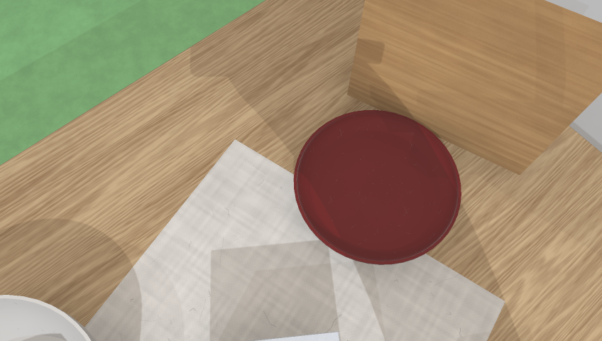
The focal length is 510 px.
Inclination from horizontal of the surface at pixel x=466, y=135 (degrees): 90°
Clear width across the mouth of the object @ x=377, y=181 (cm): 12.9 centimetres
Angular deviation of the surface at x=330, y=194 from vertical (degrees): 90°
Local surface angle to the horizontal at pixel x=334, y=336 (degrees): 1°
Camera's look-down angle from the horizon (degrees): 65°
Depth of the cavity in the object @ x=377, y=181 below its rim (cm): 1.2 centimetres
